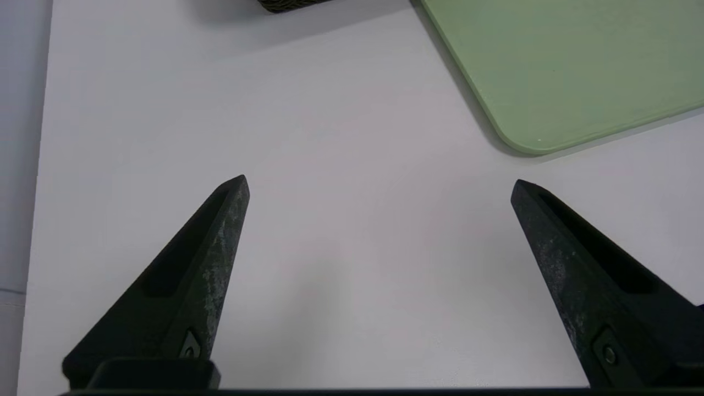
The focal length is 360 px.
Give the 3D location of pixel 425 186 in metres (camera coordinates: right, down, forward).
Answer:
(0.064, -0.012, 0.303)

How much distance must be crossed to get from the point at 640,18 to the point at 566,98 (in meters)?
0.139

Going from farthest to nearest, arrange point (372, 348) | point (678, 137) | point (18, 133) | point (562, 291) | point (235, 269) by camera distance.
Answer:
1. point (18, 133)
2. point (678, 137)
3. point (235, 269)
4. point (372, 348)
5. point (562, 291)

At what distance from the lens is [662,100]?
321 millimetres

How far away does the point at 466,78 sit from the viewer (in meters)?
0.340

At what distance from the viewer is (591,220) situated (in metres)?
0.282

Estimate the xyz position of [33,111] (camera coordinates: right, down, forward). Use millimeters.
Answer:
(-338, -94, 373)

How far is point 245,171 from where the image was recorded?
1.052 ft

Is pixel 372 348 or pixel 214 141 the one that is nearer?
pixel 372 348

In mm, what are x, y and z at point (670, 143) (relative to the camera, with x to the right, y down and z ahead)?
(277, -50, 305)

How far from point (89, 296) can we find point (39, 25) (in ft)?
1.162

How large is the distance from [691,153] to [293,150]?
0.345 metres

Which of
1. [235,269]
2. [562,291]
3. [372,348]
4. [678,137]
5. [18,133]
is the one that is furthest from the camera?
[18,133]

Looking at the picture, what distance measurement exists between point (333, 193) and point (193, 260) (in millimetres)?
226

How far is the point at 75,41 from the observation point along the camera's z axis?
408 mm

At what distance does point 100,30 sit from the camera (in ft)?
1.357

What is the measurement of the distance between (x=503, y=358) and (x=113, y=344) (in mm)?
251

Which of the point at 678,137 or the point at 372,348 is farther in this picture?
the point at 678,137

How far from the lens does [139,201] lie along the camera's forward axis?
31.5 centimetres

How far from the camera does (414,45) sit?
371 millimetres

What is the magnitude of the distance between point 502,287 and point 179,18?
44.7 centimetres

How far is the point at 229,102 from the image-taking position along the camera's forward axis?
356 millimetres

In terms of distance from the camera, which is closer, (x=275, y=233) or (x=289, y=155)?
(x=275, y=233)
